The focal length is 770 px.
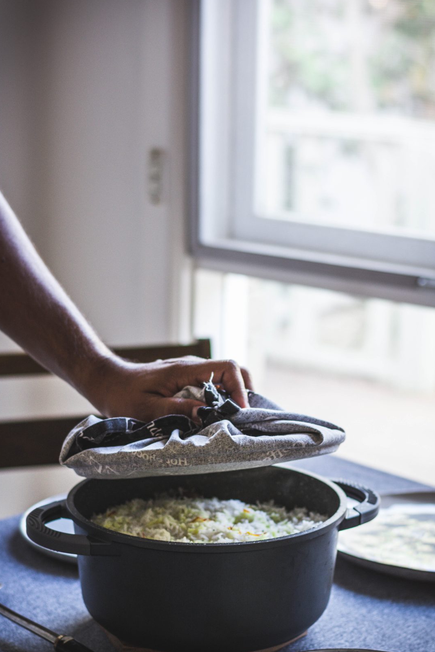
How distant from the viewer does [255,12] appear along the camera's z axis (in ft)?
7.60

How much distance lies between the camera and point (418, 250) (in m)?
2.08

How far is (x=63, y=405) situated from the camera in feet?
8.74

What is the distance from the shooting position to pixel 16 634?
78 cm

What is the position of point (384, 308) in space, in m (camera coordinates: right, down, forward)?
(0.74, -0.08, 3.43)

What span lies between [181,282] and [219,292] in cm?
15

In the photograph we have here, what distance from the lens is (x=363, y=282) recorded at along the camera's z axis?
2047 millimetres

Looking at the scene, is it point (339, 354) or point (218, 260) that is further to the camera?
point (339, 354)

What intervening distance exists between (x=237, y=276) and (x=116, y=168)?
0.52 meters

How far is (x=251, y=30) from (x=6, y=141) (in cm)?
85

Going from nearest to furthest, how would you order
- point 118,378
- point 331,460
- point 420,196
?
point 118,378, point 331,460, point 420,196

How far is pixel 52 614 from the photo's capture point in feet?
2.69

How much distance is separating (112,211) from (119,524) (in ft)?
6.05

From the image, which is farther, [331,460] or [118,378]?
[331,460]

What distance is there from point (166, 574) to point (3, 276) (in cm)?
54

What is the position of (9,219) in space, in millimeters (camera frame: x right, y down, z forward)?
(-292, -149, 1089)

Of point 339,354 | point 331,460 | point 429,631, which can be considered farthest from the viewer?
point 339,354

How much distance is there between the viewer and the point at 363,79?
222cm

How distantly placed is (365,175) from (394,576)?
1575 millimetres

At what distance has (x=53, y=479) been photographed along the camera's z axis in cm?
268

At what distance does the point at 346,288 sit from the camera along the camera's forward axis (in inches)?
82.1

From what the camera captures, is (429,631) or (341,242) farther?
(341,242)

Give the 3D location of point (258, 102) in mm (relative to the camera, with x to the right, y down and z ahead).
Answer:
(124, -685, 2380)
